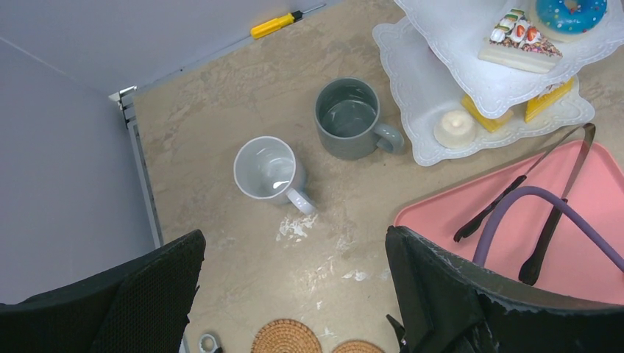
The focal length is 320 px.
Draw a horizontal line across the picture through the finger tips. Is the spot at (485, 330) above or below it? below
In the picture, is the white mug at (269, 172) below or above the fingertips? above
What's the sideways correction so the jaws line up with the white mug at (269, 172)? left: 68 millimeters
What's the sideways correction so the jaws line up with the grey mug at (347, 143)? right: 50 millimeters
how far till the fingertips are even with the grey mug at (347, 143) about 242 millimeters
